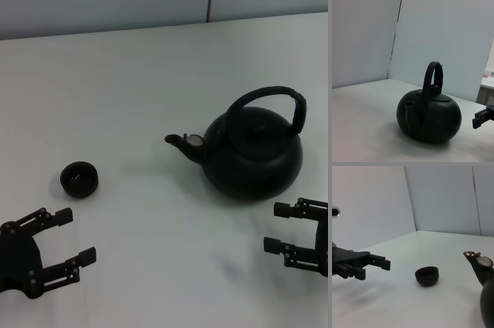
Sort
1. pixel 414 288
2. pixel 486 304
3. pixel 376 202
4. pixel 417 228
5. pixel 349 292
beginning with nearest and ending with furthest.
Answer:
pixel 486 304
pixel 414 288
pixel 349 292
pixel 376 202
pixel 417 228

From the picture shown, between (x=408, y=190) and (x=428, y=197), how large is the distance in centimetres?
14.3

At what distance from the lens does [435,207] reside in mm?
877

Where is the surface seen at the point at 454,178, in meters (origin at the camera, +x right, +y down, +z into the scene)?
(0.149, -0.248, 0.741)

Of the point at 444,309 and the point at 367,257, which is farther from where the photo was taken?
the point at 367,257

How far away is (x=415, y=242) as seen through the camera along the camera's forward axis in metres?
0.823

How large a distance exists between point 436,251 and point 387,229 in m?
0.364

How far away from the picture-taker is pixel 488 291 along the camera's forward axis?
8.90 inches

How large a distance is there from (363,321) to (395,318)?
0.190 ft

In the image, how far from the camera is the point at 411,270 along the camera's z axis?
53.9 centimetres

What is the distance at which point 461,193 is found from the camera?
0.739 m

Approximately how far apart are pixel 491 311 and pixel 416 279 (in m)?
0.278

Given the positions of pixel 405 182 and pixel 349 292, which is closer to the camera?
pixel 349 292

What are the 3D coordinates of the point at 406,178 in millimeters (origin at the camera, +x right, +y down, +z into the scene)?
(-33, -324, 973)

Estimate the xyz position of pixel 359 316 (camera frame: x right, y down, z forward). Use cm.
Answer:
(-9.7, 12.6, 37.5)

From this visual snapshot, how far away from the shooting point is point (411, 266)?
22.20 inches

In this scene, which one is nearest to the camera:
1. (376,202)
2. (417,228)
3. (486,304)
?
(486,304)

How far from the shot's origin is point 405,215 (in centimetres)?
99.7

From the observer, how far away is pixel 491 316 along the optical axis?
0.209 meters

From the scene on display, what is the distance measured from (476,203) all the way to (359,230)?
0.484 m

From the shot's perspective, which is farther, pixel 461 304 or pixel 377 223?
pixel 377 223

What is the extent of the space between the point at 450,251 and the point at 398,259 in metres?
0.165

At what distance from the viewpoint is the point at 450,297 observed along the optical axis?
37.2 cm
